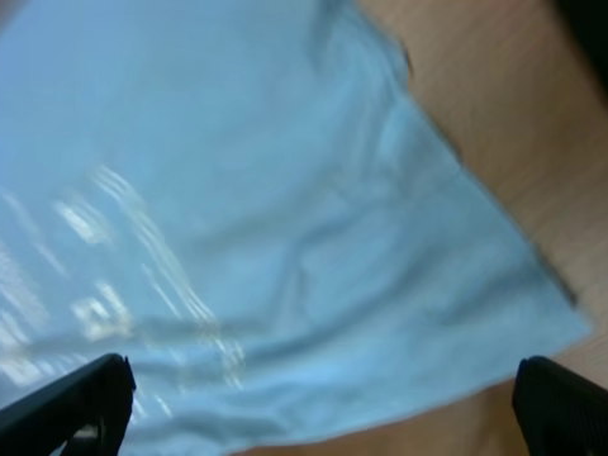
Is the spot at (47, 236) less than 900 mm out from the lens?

Yes

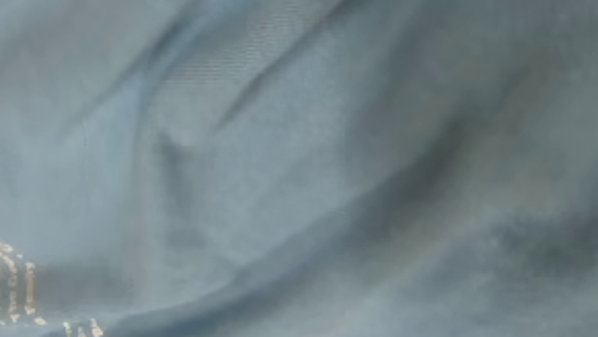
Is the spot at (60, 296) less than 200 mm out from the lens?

No

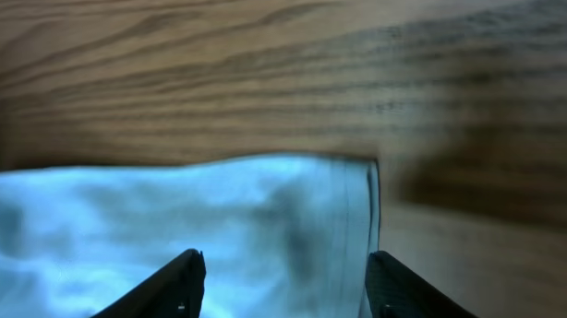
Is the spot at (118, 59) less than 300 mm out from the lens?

Yes

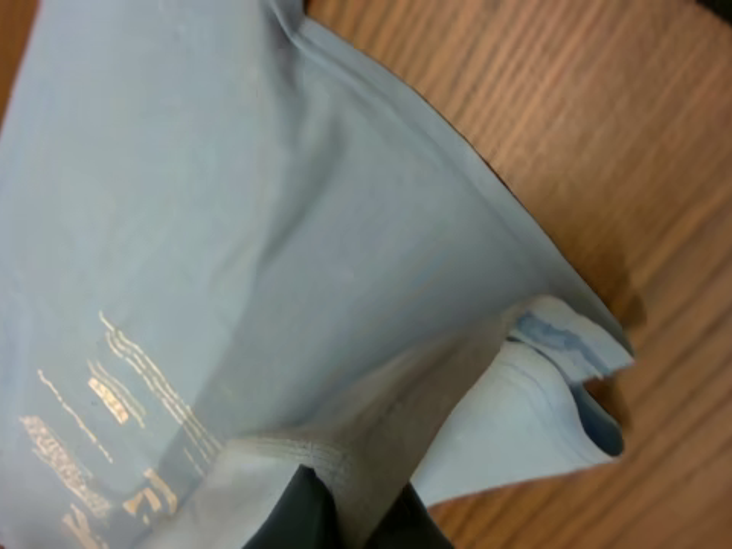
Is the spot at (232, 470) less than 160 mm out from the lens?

No

